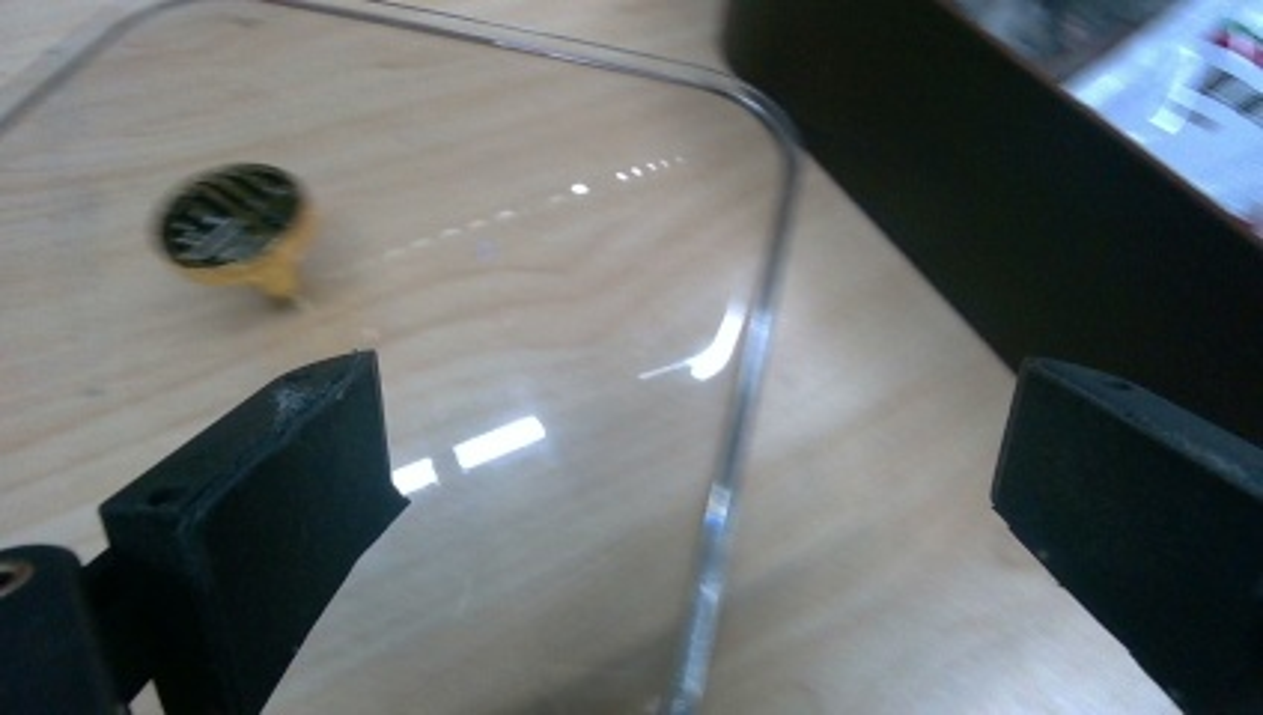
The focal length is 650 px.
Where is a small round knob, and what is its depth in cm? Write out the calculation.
Position in the image: (239, 224)
Edge pixels: (163, 207), (309, 240)
Apparent span = √((309 - 163)² + (240 - 207)²) = 150 px
Real span ≈ 3.3 cm
Distance = focal length · real span / apparent span = 650 · 3.3 / 150 = 14.3 cm
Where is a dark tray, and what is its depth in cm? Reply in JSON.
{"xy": [957, 165], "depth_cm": 15.9}
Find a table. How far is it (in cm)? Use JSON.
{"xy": [898, 507], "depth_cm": 15.0}
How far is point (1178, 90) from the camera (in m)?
0.152
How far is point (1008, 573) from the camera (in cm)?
14.3
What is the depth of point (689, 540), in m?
0.145
